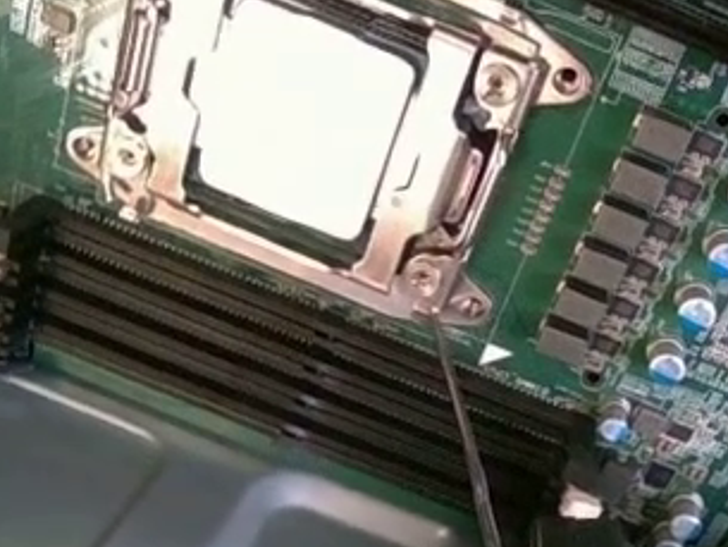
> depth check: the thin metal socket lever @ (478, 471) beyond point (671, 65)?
yep
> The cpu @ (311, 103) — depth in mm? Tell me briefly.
It's roughly 196 mm from the lens.
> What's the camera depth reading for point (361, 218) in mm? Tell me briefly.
I'd estimate 204 mm.
